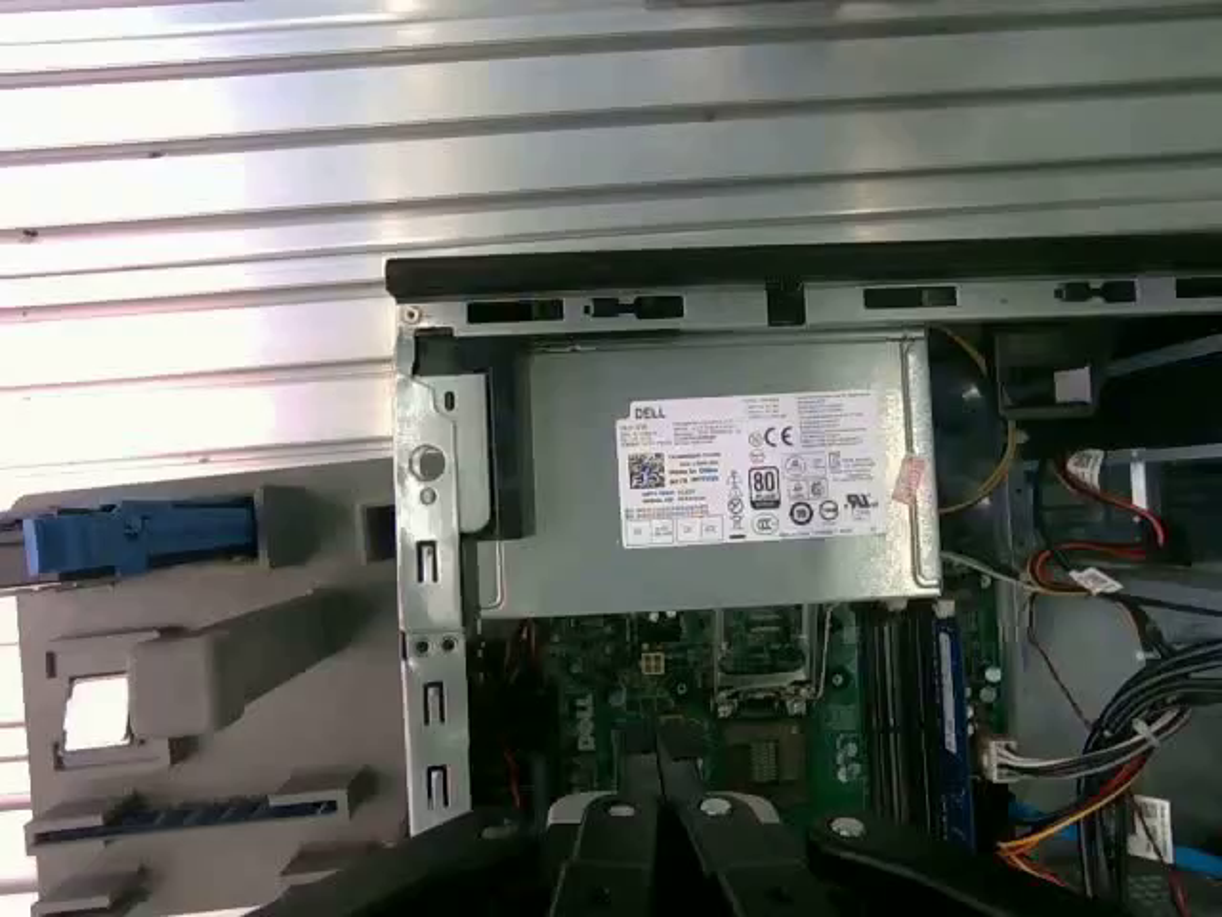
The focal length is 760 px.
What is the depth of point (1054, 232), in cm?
38.9
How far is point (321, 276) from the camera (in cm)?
38.1
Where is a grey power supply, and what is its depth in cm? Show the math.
Pixel: (718, 478)
Edges: (531, 478), (930, 461)
Size in the image = sqrt((930 - 531)^2 + (478 - 461)^2) = 399 px
Real size: about 11.7 cm
Depth = focal length * real size / size in the image = 760 * 11.7 / 399 = 22.3 cm
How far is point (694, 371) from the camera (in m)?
0.221
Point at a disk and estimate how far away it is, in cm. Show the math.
Pixel: (140, 539)
Edges: (136, 501), (145, 572)
Size in the image = sqrt((145 - 136)^2 + (572 - 501)^2) = 72 px
Real size: about 2.4 cm
Depth = focal length * real size / size in the image = 760 * 2.4 / 72 = 25.3 cm
